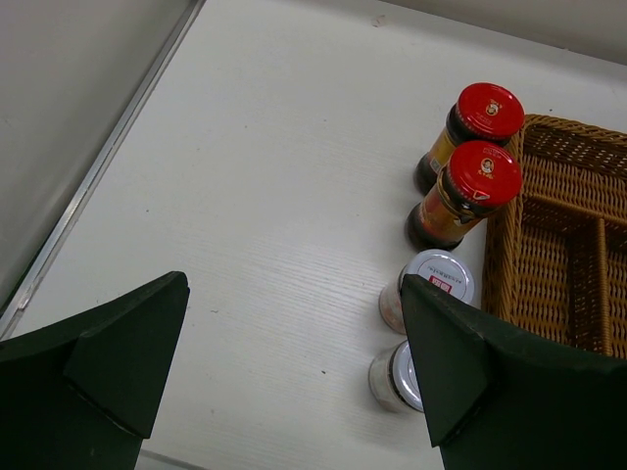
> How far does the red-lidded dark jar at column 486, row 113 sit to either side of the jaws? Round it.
right: 7 inches
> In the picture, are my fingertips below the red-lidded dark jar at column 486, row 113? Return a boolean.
true
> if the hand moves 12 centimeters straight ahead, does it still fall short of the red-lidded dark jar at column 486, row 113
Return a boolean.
true
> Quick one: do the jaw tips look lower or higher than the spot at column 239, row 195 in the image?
lower
